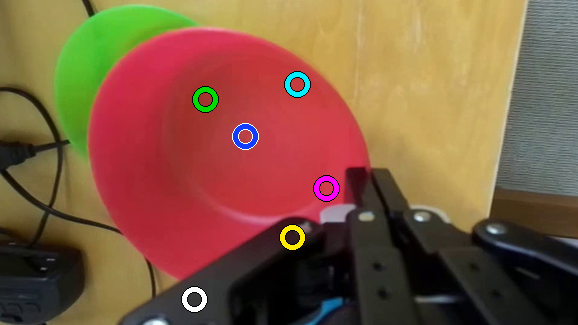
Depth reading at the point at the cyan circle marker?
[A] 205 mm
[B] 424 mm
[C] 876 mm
A
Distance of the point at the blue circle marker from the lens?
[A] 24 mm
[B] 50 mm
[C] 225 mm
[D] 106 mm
C
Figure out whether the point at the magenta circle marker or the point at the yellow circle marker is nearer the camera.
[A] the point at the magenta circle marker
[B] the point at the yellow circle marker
B
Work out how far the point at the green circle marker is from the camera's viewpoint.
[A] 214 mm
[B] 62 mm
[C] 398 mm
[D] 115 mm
A
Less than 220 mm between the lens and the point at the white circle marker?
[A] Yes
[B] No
A
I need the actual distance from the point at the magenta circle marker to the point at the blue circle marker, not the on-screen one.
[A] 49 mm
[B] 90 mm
A
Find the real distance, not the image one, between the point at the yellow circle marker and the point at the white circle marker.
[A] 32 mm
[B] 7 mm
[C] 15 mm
A
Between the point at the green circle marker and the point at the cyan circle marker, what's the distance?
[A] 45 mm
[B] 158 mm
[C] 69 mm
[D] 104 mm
A
